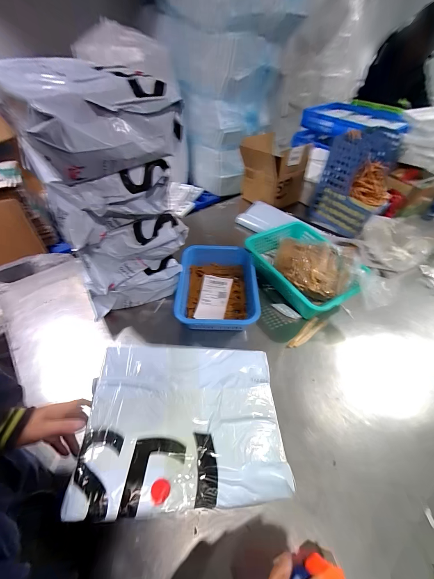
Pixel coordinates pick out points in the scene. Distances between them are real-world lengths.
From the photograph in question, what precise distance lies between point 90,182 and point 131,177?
0.292ft

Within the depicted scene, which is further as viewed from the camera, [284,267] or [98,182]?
[284,267]

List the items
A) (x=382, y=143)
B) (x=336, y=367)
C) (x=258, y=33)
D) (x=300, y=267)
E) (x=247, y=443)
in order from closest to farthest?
1. (x=247, y=443)
2. (x=336, y=367)
3. (x=300, y=267)
4. (x=382, y=143)
5. (x=258, y=33)

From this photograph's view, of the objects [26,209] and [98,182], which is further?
[26,209]

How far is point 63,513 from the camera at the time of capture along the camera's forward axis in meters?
0.29

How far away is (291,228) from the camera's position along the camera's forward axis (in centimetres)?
86.7

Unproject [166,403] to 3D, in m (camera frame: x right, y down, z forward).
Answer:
(-0.084, 0.190, 0.403)

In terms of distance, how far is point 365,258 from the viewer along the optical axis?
2.823 ft

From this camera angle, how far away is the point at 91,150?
0.42 metres

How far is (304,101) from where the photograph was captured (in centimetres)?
226.2

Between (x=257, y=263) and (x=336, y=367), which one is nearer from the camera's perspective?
(x=336, y=367)

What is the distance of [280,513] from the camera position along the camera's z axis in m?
0.44

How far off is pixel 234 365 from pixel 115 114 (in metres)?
0.52

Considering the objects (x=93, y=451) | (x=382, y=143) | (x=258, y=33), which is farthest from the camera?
(x=258, y=33)

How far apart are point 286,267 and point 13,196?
1.67 metres

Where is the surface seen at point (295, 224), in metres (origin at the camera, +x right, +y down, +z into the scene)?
(0.283, -0.236, 0.869)

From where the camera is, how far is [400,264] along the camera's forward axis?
0.82 m

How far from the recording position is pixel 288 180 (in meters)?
1.00

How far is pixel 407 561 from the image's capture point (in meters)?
1.05

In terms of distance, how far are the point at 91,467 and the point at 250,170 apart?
3.751 ft

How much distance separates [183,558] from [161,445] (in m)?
0.21

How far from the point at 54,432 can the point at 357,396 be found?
0.62 m

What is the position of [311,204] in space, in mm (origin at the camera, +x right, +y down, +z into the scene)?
(434, -389, 1101)
